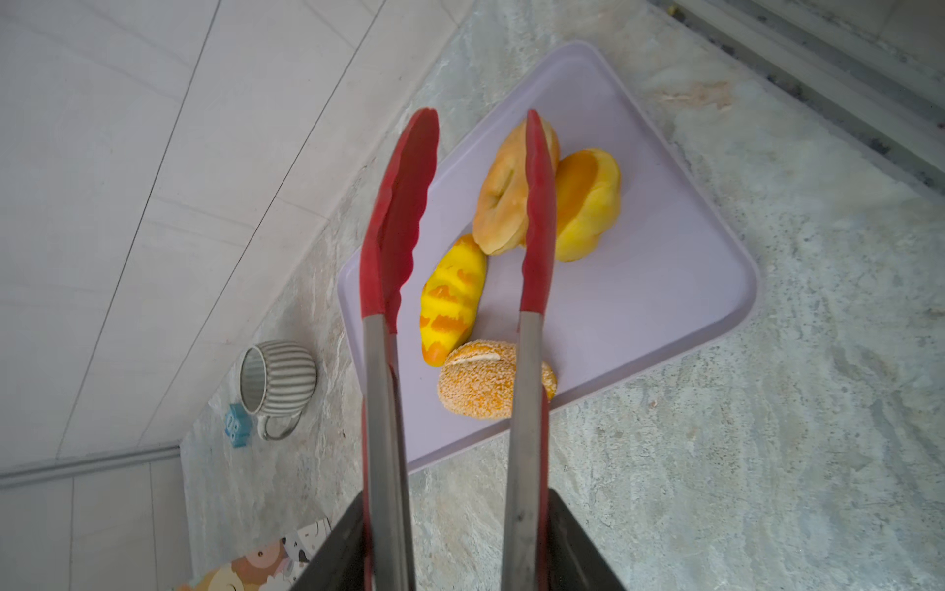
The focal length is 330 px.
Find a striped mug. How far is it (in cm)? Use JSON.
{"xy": [278, 378], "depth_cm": 43.3}
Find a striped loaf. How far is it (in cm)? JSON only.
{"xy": [453, 297], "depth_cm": 31.3}
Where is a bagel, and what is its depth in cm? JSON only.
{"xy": [503, 188], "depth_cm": 27.9}
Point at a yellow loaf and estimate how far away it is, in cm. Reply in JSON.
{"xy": [588, 205], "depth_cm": 21.8}
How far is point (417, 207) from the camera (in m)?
0.123
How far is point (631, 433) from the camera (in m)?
0.249
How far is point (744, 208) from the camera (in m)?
0.222
